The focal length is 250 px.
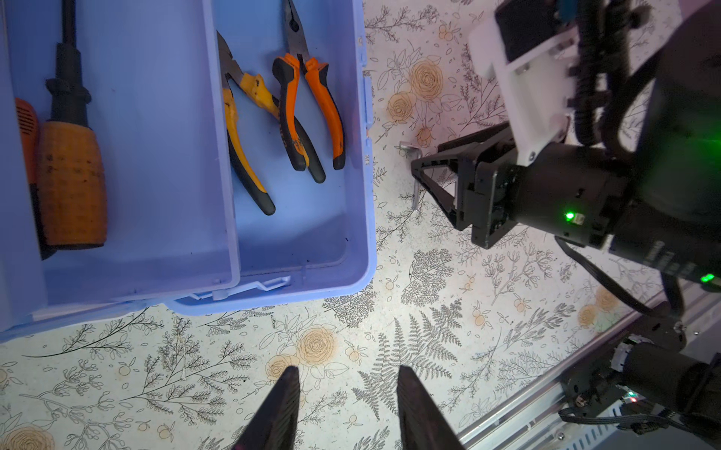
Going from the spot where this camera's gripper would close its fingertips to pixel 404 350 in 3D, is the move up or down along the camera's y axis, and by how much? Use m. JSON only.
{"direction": "down", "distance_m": 0.071}

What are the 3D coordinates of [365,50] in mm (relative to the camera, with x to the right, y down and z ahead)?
(12, -128, 185)

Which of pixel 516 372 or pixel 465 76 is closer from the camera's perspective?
pixel 465 76

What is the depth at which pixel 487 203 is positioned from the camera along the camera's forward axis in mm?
173

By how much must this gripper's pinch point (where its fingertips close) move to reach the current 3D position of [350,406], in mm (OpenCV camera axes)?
(2, 125, 184)

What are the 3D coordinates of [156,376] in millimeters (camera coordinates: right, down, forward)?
(-184, 124, 238)

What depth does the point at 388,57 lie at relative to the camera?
261mm

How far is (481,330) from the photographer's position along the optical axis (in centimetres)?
30.3

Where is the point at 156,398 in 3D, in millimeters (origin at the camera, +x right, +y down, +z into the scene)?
(-184, 145, 240)

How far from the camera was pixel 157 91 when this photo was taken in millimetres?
157

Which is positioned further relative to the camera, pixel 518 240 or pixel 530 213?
pixel 518 240

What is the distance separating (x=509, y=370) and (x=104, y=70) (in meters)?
0.458

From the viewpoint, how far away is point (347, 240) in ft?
0.857

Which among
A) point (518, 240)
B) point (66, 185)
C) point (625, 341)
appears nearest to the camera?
point (66, 185)

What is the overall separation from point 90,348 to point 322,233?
9.04 inches

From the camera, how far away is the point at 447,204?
0.741ft

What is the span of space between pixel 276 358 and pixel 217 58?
24.2 centimetres

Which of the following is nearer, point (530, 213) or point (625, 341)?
point (530, 213)

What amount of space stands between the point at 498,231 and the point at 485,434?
0.879 ft

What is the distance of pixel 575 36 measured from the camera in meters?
0.139

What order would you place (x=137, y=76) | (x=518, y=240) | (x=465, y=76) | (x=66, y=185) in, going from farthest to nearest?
1. (x=518, y=240)
2. (x=465, y=76)
3. (x=137, y=76)
4. (x=66, y=185)

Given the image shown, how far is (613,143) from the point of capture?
14.3cm

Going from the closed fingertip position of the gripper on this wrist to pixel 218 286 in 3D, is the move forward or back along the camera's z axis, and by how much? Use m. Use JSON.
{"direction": "forward", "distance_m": 0.056}

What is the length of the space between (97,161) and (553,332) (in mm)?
472

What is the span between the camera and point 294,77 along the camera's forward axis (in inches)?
8.46

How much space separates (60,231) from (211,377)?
6.95 inches

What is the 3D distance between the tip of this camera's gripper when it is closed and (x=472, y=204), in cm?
14.7
